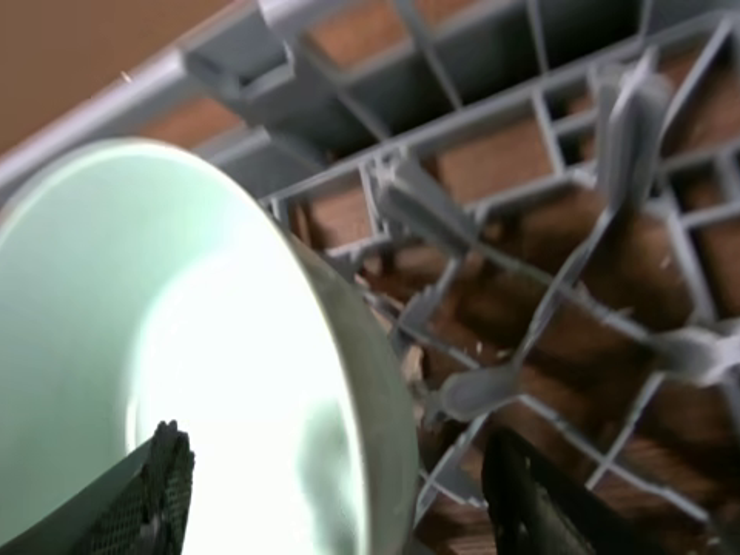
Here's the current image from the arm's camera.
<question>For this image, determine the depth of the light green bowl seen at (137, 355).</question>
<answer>14.6 cm</answer>
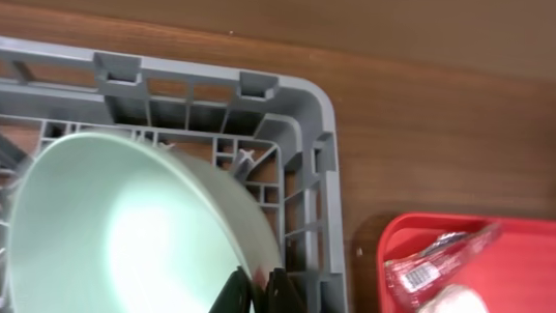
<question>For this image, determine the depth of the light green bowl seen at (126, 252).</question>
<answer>13.8 cm</answer>
